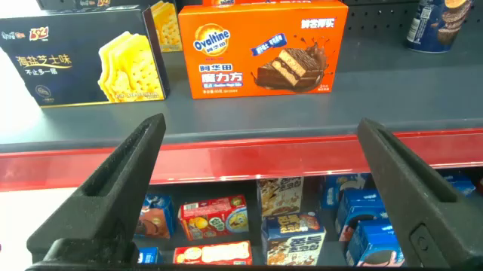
Operator: What's your best estimate of how long the red box near <212, 217> is?
Robot: About 0.133 metres.
Operator: Out of the red box near <212, 217> and the can near <438, 21>, which one is the farther away?
Robot: The red box.
